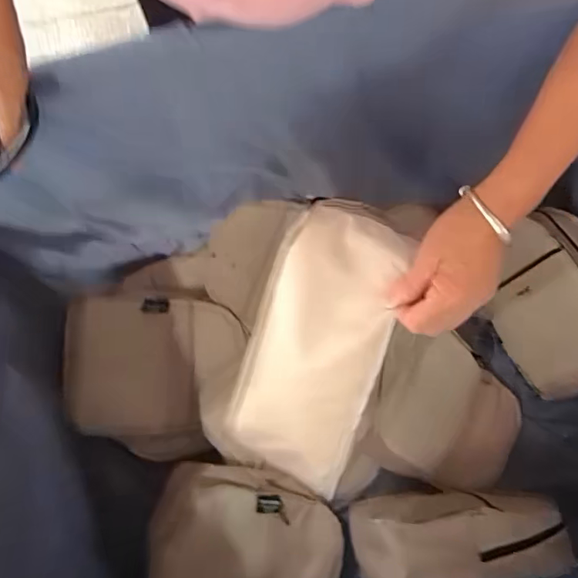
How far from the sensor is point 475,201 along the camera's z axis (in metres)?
0.376

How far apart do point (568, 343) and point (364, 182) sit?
0.514m

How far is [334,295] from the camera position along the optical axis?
0.449 meters

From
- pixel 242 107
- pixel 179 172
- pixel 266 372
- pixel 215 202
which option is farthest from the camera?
pixel 215 202

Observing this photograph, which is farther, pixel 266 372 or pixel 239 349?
pixel 239 349

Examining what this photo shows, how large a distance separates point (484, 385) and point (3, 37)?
1042 mm

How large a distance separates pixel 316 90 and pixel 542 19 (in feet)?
1.116

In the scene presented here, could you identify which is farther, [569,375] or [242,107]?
[569,375]

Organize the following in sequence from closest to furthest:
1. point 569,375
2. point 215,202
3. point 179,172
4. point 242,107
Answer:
point 242,107
point 179,172
point 215,202
point 569,375

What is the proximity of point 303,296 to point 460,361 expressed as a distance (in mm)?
661

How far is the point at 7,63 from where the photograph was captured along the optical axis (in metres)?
0.432

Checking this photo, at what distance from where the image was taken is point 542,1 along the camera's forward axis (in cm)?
66.8

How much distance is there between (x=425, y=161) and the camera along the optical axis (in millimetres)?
901

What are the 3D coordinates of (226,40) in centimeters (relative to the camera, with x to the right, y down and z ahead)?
(-8.2, -32.5, 63.1)

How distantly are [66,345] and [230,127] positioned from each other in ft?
1.919

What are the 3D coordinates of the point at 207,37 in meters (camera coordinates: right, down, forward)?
(-0.105, -0.326, 0.626)

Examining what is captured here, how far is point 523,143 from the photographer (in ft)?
1.219

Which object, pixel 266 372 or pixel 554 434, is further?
pixel 554 434

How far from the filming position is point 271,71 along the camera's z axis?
25.66 inches

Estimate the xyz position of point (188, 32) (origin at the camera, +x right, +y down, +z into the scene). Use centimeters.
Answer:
(-12.9, -32.8, 61.9)

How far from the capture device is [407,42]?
79.3 cm

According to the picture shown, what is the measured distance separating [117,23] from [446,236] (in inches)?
52.84

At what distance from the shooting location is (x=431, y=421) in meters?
0.963
